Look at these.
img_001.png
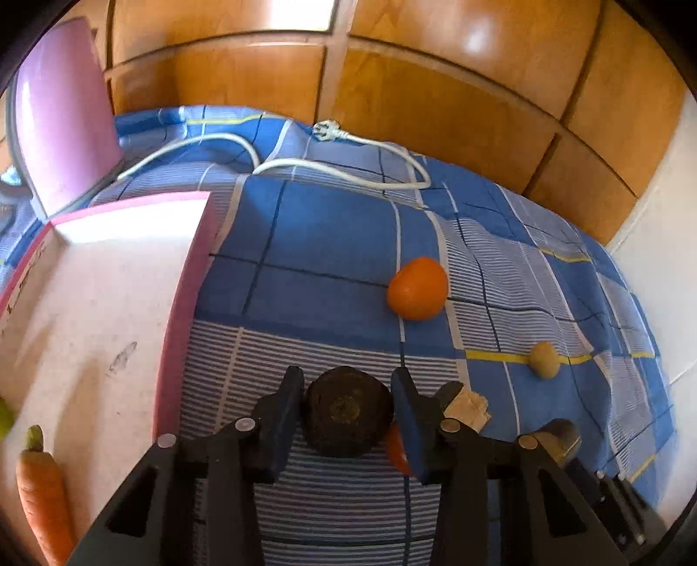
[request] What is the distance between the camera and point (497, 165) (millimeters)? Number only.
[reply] 351
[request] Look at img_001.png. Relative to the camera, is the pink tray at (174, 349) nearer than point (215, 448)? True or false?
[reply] False.
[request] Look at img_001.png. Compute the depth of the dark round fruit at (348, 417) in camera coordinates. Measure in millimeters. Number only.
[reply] 102
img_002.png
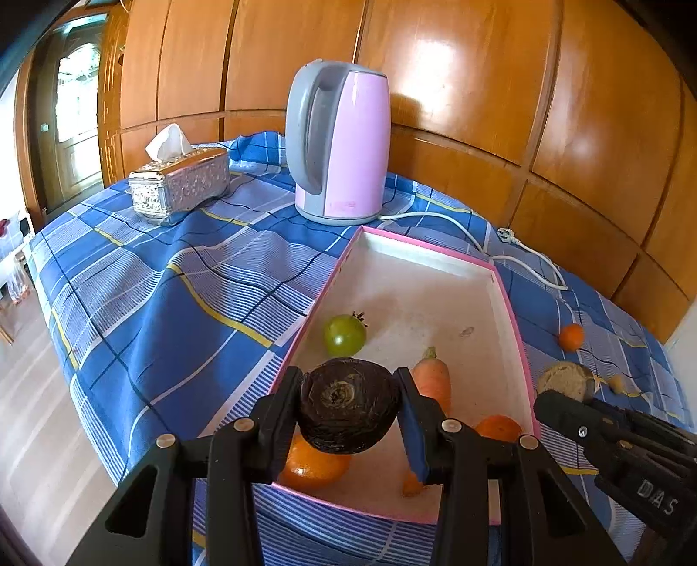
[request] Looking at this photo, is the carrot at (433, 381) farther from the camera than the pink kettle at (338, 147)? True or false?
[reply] False.
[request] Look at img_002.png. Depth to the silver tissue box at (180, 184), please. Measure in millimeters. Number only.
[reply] 331
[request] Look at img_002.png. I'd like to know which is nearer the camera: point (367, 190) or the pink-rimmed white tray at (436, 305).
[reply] pink-rimmed white tray at (436, 305)
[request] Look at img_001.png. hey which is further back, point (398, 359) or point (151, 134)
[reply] point (151, 134)
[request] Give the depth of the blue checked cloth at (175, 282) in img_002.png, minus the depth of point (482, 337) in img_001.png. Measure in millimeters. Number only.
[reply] 47
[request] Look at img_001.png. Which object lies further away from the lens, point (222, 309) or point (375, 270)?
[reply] point (375, 270)
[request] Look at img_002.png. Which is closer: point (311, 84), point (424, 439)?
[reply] point (424, 439)
